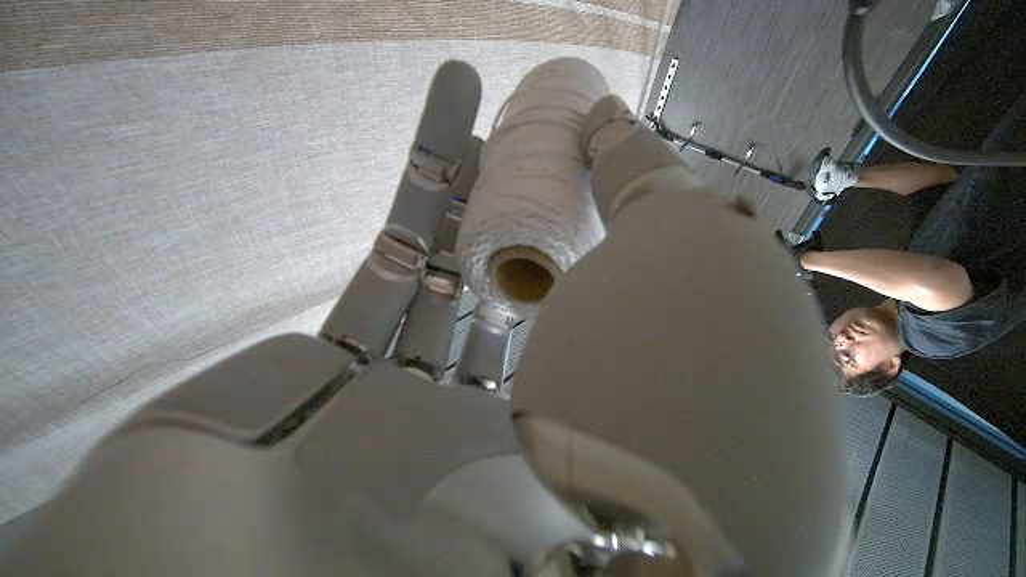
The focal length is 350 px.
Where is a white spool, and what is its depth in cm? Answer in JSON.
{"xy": [533, 229], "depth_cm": 10.3}
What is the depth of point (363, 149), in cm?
48.8
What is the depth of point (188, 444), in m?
0.050
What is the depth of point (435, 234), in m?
0.114
